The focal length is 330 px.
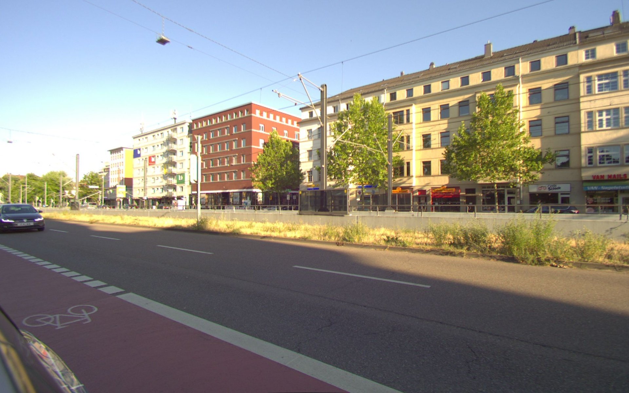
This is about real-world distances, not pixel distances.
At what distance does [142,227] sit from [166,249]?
8.93 meters

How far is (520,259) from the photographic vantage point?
706cm

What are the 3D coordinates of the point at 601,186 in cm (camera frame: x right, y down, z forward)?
(2728, -80, 3057)

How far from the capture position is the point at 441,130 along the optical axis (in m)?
40.8

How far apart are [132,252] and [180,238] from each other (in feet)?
11.8

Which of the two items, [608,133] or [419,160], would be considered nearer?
[608,133]

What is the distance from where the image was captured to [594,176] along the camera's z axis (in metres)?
31.2

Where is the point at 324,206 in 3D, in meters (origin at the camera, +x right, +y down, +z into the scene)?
(0.71, 0.55, 16.11)

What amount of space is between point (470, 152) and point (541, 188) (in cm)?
883

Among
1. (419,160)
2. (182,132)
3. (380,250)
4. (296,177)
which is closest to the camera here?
(380,250)

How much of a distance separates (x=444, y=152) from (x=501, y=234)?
35.7 meters

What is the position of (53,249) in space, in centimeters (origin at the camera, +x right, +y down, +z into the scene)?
(-829, 170, 1056)

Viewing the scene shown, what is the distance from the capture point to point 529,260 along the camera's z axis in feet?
22.8

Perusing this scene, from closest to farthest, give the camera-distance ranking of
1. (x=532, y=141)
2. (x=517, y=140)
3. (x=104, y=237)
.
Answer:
(x=104, y=237), (x=517, y=140), (x=532, y=141)

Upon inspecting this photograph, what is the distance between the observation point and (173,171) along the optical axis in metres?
79.6

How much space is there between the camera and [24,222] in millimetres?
17195

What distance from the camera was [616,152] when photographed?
99.6ft

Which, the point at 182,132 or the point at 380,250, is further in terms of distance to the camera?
the point at 182,132

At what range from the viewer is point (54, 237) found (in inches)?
561

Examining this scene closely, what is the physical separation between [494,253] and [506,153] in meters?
25.8

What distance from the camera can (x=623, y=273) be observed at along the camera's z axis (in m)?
5.93

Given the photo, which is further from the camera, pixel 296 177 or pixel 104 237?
pixel 296 177

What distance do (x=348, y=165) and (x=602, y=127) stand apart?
2744cm
